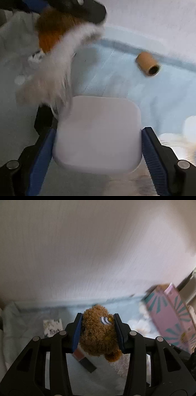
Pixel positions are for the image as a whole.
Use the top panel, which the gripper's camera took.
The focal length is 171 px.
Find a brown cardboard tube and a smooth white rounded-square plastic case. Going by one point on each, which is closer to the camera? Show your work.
Brown cardboard tube: pixel (147, 63), depth ≈ 23.8 cm
Smooth white rounded-square plastic case: pixel (98, 134), depth ≈ 11.6 cm
Comparison: 11.6 < 23.8
Closer to the camera: smooth white rounded-square plastic case
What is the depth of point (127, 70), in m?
0.253
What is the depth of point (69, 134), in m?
0.115
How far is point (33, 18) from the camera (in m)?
0.303
